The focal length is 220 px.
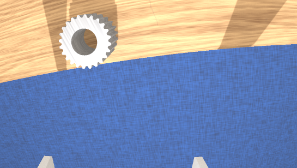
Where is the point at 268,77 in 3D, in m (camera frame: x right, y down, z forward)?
(0.575, -0.040, 0.949)

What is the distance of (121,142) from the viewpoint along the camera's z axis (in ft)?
3.60

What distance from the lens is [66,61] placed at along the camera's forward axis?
0.482 ft

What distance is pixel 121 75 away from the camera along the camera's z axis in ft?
3.21

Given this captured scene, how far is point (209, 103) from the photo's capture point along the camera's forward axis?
1.01 m

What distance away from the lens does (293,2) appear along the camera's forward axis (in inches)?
4.94

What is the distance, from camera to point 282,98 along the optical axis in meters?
0.98

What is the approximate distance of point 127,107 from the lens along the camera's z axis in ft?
3.38

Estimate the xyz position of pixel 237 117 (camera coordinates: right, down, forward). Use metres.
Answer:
(0.448, 0.158, 1.023)

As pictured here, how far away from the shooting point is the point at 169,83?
0.98 meters

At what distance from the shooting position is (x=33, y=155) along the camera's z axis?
117.0 cm
